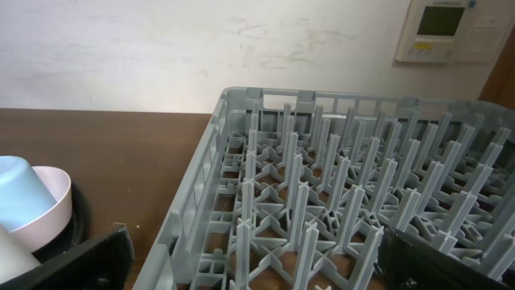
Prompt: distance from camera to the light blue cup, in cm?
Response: 26.1

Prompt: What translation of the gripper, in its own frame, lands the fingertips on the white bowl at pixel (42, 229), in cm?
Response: left by 21.9, down by 11.9 and forward by 13.1

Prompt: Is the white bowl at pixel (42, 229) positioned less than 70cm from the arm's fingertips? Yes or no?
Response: Yes

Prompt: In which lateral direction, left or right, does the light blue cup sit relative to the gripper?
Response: left

